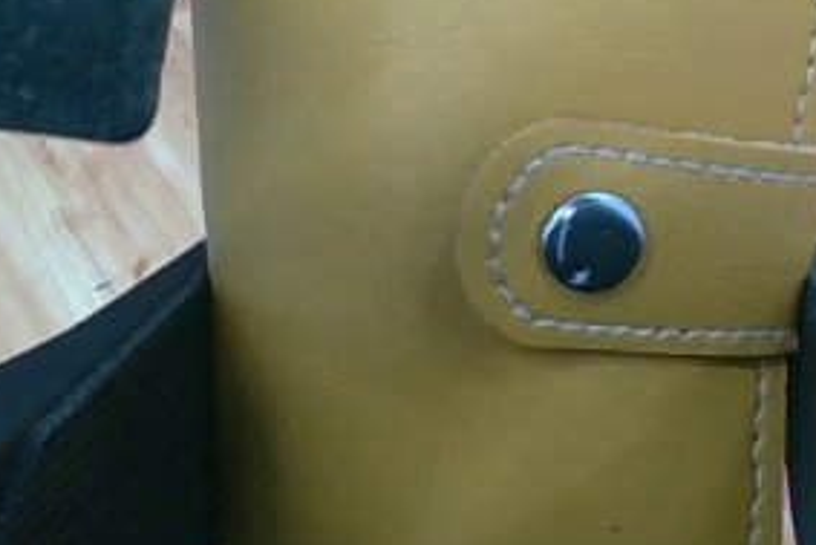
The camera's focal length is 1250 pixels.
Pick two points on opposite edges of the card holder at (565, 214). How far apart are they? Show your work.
True size ≈ 6.0 cm
Edge pixels: (203, 179), (814, 238)
Size in the image = √((814 − 203)² + (238 − 179)²) = 614 px
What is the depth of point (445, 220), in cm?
11.4
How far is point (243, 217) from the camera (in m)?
0.121
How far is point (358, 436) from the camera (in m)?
0.116
